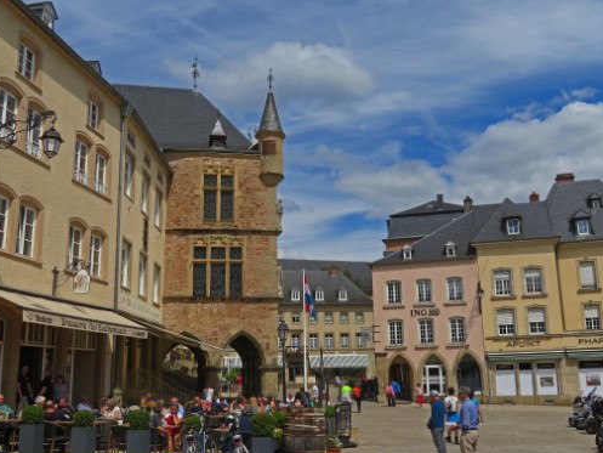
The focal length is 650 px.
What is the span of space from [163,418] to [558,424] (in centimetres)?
1639

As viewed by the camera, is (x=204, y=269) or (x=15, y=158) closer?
(x=15, y=158)

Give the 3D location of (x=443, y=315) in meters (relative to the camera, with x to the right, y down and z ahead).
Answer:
(8.93, 5.57, 40.33)

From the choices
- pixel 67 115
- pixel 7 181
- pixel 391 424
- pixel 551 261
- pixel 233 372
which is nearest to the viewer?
pixel 7 181

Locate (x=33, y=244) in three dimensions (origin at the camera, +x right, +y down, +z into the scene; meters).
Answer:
(-6.64, 0.46, 16.16)

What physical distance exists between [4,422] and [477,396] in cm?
3141

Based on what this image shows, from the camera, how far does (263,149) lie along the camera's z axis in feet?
100.0

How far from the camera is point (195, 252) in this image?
29.1 meters

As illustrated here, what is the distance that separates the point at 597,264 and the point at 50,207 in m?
32.3

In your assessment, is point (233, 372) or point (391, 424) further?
point (233, 372)

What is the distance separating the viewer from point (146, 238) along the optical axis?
2533cm

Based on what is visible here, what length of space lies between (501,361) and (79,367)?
88.0 ft

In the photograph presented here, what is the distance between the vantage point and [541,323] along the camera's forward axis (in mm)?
38061

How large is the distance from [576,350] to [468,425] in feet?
97.3

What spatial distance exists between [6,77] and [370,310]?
180 ft

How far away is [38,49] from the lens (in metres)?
16.9

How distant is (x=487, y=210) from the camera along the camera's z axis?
44891 mm

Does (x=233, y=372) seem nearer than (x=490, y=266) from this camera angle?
No

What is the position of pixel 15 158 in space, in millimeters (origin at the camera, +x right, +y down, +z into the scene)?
(-6675, -1578, 15301)

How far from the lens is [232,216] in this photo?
2976 cm

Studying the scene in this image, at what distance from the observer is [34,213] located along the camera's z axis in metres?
16.3

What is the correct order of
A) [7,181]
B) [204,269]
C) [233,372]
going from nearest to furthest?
[7,181]
[204,269]
[233,372]

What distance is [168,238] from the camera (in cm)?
2903
